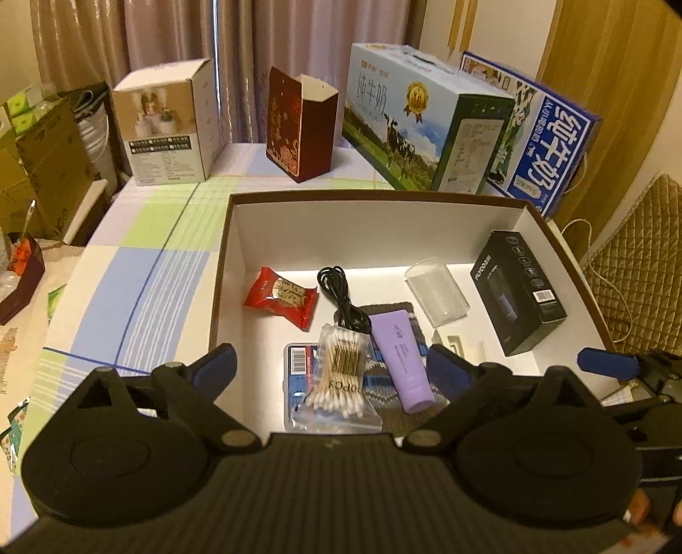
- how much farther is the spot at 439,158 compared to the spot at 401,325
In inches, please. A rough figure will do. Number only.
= 3
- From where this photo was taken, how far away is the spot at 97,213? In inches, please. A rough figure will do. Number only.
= 39
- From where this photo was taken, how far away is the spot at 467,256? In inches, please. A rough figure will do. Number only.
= 15
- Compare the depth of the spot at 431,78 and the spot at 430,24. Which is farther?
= spot at 430,24
